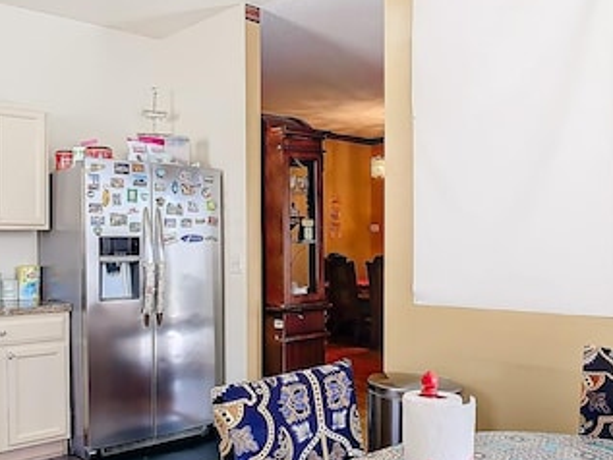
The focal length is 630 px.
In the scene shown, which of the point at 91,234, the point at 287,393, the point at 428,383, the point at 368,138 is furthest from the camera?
the point at 368,138

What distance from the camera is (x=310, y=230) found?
5274 millimetres

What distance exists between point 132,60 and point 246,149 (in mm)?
1306

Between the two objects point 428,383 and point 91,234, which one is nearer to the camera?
point 428,383

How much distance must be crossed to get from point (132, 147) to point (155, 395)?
5.39 feet

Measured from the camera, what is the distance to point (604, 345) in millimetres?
2371

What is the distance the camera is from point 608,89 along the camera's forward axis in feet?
7.82

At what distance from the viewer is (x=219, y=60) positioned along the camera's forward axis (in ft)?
15.0

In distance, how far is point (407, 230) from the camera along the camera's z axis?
10.3ft

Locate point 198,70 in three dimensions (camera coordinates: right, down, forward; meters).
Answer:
(-0.79, -1.18, 4.77)

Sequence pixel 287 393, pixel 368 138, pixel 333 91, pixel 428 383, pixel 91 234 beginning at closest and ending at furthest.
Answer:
pixel 428 383
pixel 287 393
pixel 91 234
pixel 333 91
pixel 368 138

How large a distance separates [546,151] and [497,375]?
0.99m

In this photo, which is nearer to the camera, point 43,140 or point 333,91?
point 43,140

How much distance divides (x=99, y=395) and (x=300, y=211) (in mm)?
2116

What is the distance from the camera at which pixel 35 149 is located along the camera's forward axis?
4.19m

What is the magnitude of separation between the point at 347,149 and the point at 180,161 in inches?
186

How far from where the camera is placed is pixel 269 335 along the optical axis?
4869mm

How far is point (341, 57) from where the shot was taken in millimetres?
5402

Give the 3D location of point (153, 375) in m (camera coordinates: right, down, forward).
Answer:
(-0.99, 0.96, 4.15)

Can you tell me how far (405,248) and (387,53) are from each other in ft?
3.35

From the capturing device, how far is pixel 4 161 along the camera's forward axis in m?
4.08

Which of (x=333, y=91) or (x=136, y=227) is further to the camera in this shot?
(x=333, y=91)

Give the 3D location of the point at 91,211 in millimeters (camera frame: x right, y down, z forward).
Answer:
(-1305, -108, 3940)
